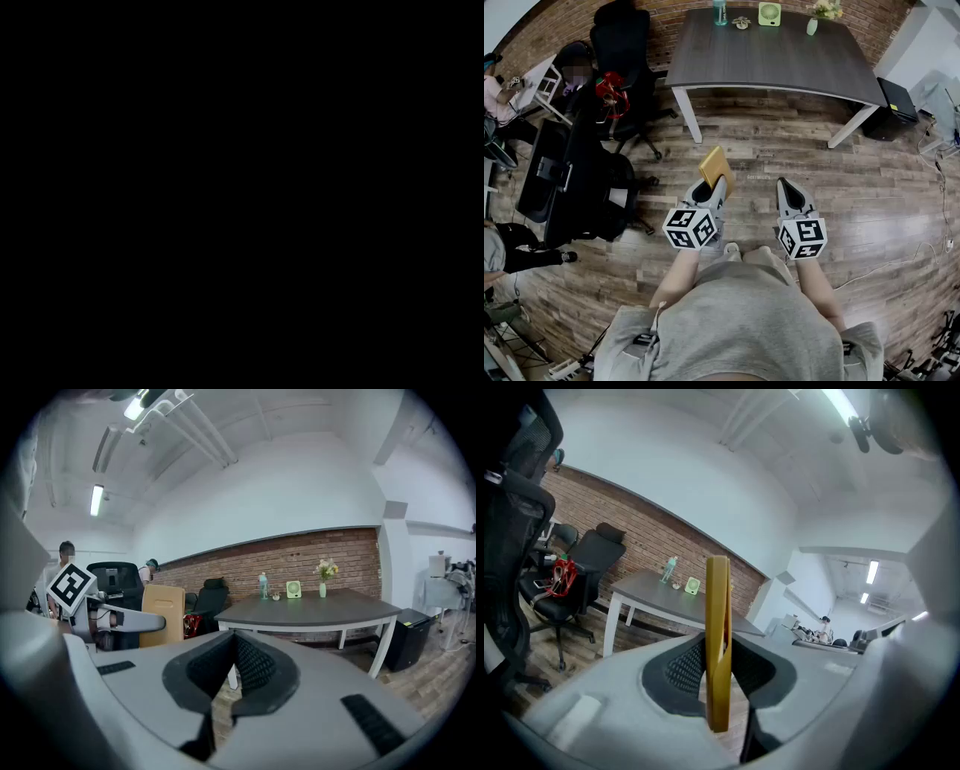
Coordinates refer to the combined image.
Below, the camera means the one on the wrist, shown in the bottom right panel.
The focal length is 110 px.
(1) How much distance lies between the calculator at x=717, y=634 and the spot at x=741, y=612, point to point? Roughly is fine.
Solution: 1.8m.
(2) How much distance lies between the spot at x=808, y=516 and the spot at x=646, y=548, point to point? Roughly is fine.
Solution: 2.8m.
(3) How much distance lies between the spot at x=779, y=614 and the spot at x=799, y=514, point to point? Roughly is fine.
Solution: 2.2m.
